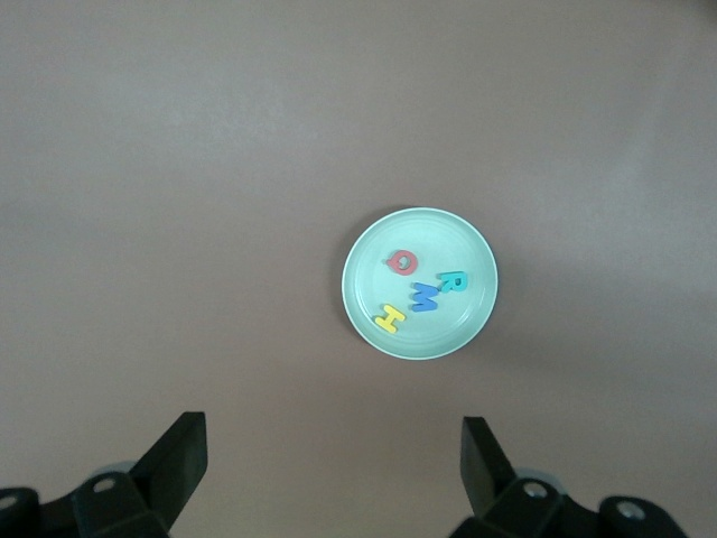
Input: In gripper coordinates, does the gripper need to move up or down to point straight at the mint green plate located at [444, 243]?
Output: Up.
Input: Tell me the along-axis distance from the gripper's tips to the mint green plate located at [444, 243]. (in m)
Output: Around 0.411 m.
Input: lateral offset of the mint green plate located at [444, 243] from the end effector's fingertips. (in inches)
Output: Right by 4.6 in.
